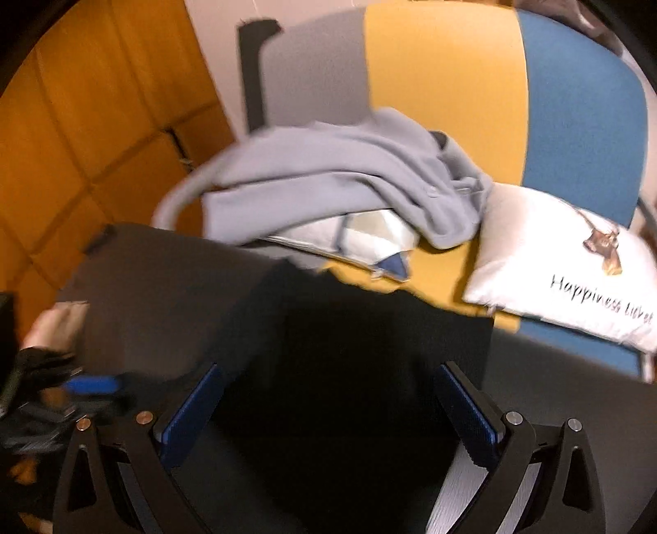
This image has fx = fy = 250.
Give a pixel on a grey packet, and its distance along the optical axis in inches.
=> I'd need a view that shows the grey packet, and this one doesn't.
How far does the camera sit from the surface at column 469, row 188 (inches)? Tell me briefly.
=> Depth: 17.5 inches.
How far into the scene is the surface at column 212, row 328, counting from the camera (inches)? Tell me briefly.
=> Depth: 8.9 inches.
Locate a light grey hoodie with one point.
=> column 349, row 173
